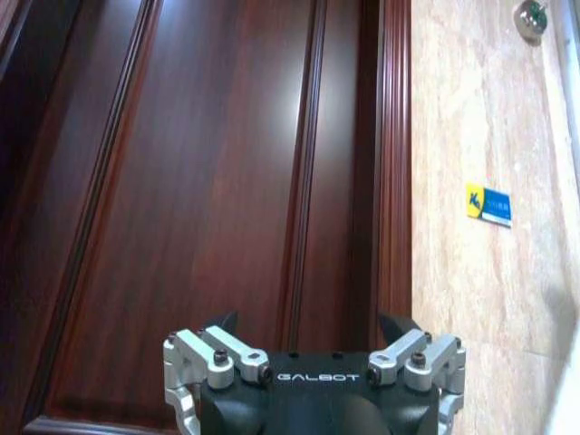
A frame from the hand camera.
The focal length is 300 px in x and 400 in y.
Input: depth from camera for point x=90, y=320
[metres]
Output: Looks like 0.52 metres.
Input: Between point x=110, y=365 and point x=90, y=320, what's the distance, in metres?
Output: roughly 0.07 metres
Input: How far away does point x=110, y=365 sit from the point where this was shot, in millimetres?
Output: About 508 millimetres from the camera.
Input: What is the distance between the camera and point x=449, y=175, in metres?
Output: Somewhere near 0.66 metres.
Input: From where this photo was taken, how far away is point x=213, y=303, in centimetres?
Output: Looks like 57 centimetres.
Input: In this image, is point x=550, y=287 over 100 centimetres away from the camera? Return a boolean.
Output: false
